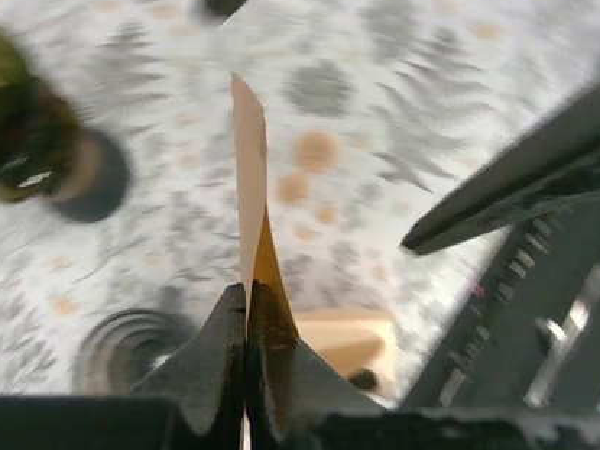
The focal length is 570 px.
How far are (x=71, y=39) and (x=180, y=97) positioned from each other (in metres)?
0.127

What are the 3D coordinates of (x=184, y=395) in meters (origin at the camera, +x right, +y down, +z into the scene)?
(-0.016, 0.024, 0.077)

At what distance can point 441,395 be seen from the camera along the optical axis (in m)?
0.497

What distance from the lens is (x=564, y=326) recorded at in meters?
0.500

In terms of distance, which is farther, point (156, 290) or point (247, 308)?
point (156, 290)

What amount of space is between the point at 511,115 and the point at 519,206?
430mm

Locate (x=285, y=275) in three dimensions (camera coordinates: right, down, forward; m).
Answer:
(-0.014, 0.045, 0.510)

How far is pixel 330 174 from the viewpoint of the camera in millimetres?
522

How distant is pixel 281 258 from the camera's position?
51.2 cm

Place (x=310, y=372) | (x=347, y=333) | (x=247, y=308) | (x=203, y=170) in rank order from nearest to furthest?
(x=310, y=372) → (x=247, y=308) → (x=347, y=333) → (x=203, y=170)

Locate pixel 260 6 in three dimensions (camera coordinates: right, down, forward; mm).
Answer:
(-38, -210, 542)

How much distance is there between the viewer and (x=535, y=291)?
1.655 feet

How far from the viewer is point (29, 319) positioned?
508 millimetres

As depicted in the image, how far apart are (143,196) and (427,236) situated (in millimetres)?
409

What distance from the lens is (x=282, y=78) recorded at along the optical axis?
1.749 feet

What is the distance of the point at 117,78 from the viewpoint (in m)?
0.535

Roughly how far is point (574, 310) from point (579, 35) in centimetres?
24.9

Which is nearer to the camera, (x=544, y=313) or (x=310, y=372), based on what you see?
(x=310, y=372)

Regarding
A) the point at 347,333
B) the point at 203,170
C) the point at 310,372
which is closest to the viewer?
the point at 310,372

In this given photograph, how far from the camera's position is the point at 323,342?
49.5cm

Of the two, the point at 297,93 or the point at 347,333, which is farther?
the point at 297,93

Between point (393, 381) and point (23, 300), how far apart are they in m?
0.345

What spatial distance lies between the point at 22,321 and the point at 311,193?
0.964 ft
